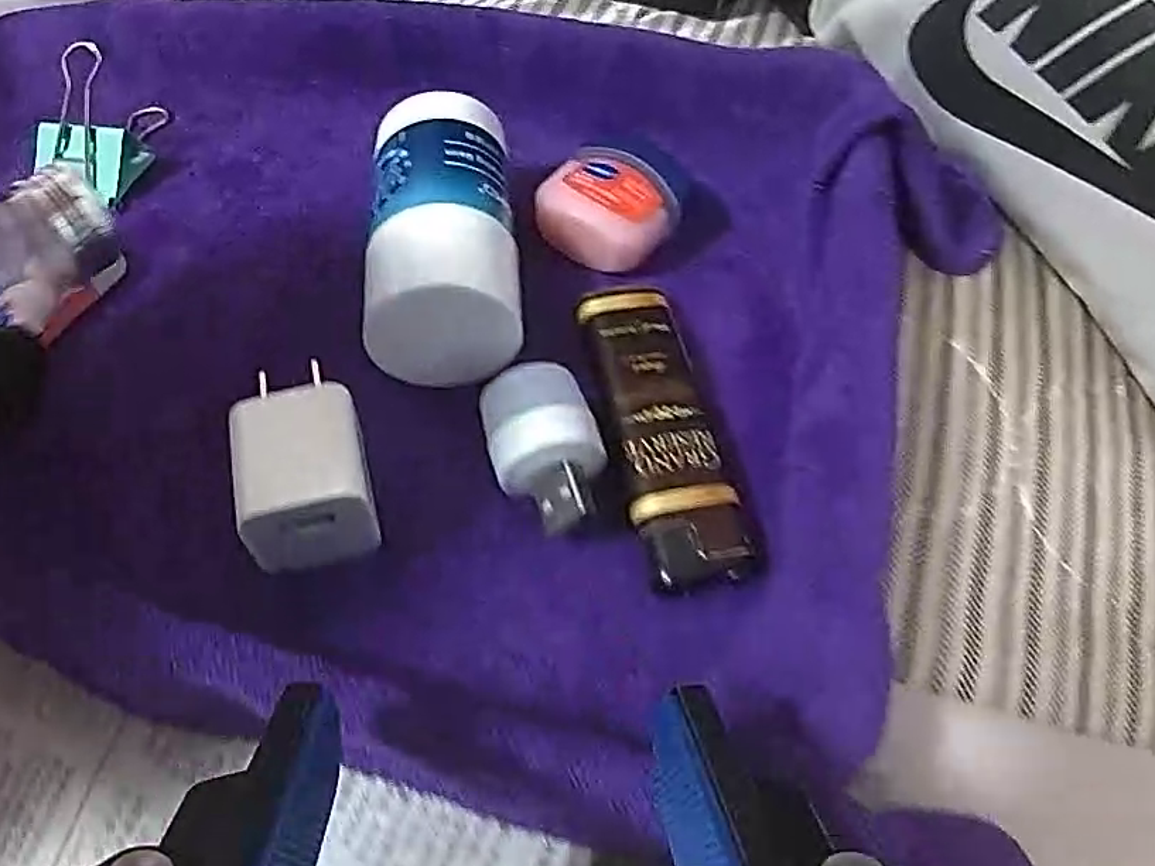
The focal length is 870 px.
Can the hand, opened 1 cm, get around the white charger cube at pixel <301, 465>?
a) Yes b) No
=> b) No
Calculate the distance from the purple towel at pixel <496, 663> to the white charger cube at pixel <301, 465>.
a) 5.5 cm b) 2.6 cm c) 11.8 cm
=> a) 5.5 cm
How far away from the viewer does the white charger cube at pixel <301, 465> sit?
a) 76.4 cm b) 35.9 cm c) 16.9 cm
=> c) 16.9 cm
